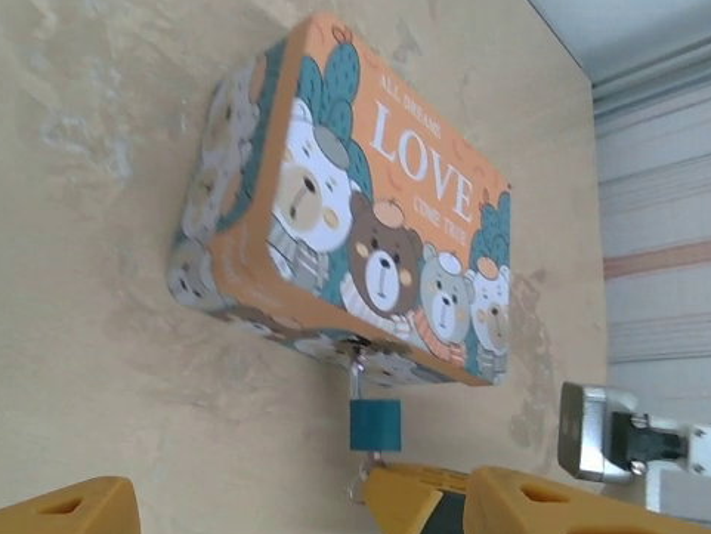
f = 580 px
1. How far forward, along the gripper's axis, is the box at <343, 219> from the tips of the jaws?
155 mm
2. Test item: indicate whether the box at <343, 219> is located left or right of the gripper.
right
